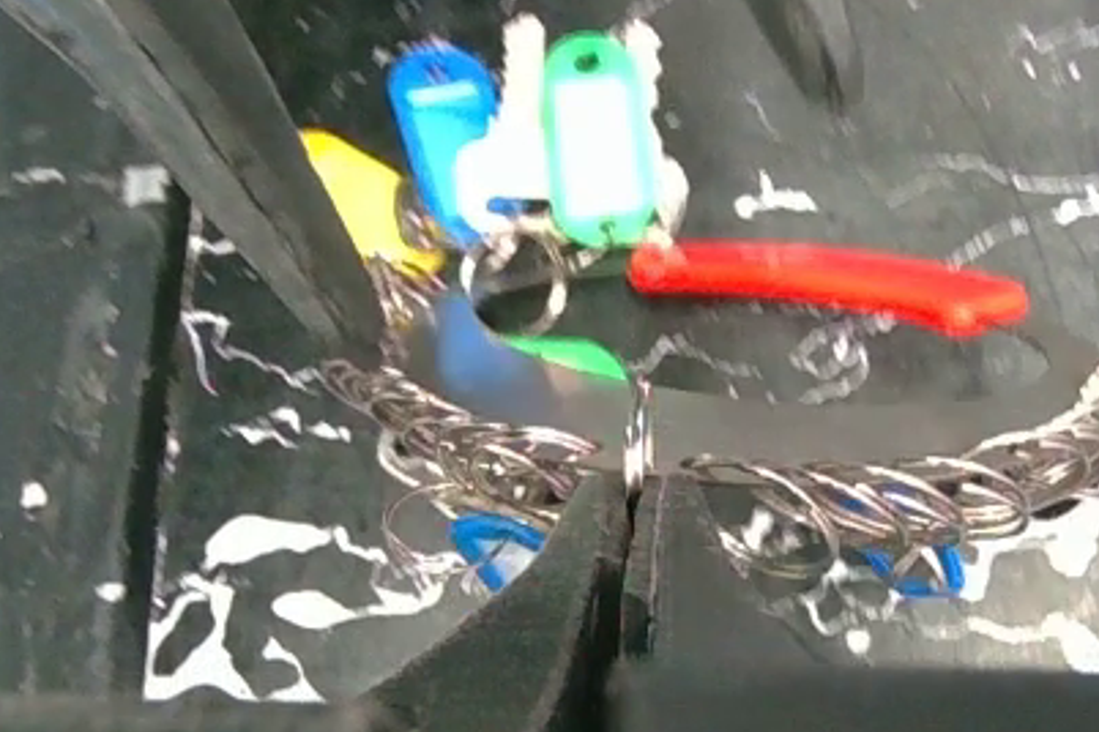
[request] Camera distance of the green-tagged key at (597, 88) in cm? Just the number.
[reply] 24.5
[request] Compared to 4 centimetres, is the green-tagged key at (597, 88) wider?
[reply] No.
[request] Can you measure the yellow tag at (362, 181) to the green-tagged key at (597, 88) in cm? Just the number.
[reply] 5.8
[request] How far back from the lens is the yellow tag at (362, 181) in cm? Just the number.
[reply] 26.1
